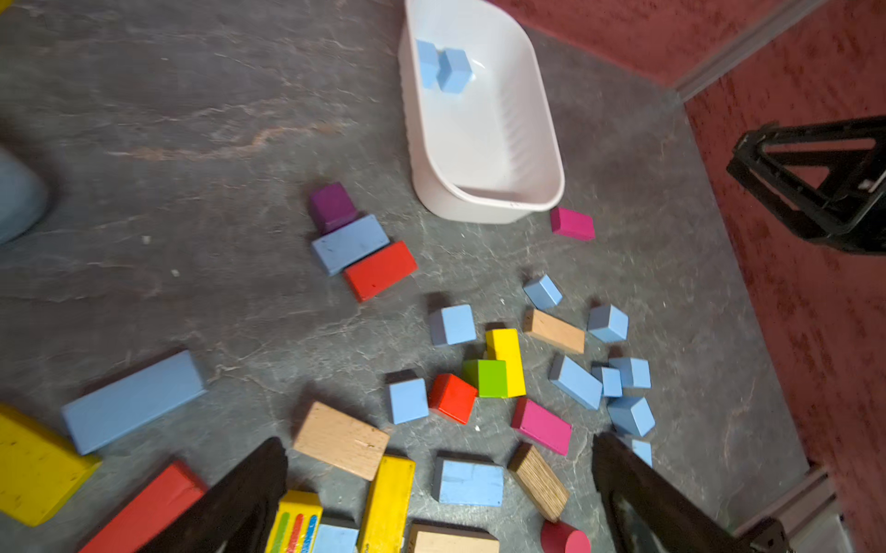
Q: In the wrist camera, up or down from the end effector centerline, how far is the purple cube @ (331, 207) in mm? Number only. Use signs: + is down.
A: -19
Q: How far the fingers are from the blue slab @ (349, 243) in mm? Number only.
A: 204
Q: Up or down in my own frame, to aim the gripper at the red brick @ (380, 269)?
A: down
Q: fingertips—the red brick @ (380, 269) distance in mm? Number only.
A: 195
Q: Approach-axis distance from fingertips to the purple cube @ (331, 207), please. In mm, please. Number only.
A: 189
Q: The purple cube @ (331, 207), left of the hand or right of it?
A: left
